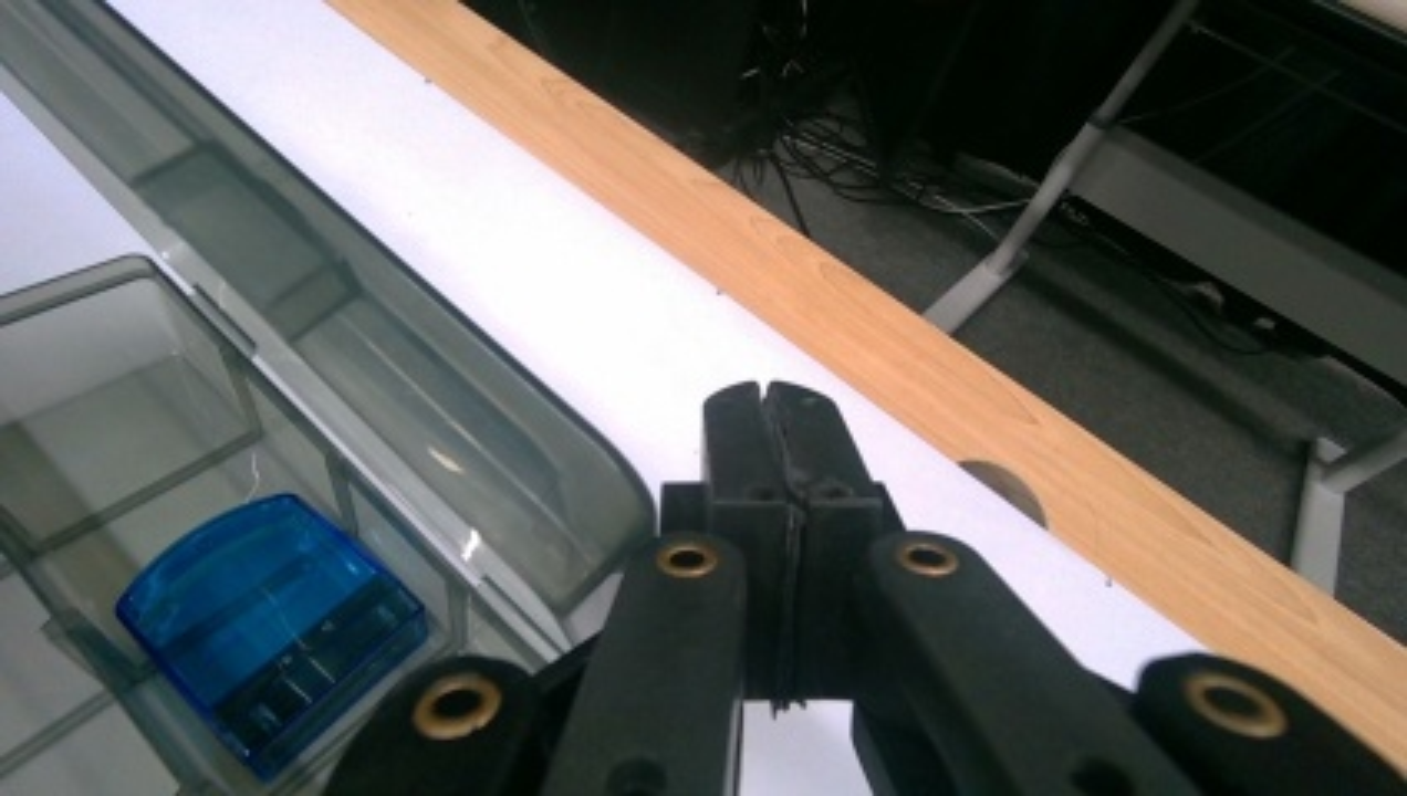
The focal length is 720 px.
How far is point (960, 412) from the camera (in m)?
0.35
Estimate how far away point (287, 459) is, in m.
0.22
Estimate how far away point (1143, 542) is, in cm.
32.5
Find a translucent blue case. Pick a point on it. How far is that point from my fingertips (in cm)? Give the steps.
Where the fingertips would meet: pixel (759, 440), depth ≈ 11.2 cm
Translucent blue case: pixel (270, 628), depth ≈ 17.8 cm
Ahead = object depth - fingertip depth = 17.8 - 11.2 = 6.6 cm
Right of the fingertips ≈ -11.6 cm
Down from the fingertips ≈ 5.1 cm
Total distance = √(ahead² + right² + down²) = √(6.6² + (-11.6)² + 5.1²) = 14.3 cm
